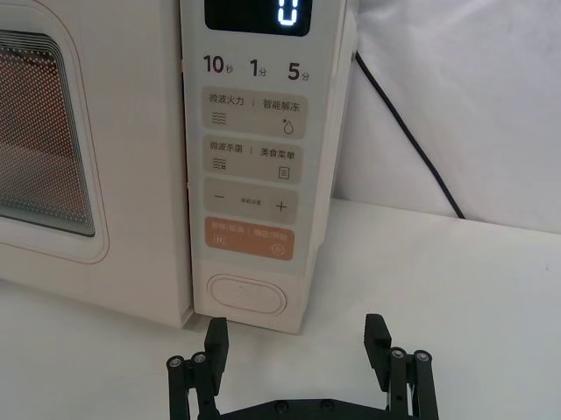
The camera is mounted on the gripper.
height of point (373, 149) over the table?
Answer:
7.5 cm.
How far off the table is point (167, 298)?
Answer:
2.8 cm.
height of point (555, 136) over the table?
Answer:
12.4 cm.
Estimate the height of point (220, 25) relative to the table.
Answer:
20.6 cm.
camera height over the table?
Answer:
20.3 cm.
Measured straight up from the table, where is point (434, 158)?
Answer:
7.6 cm.
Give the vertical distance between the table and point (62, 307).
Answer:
0.0 cm.
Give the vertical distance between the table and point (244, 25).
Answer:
20.7 cm.
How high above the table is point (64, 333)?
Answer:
0.0 cm.
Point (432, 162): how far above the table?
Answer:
7.0 cm.
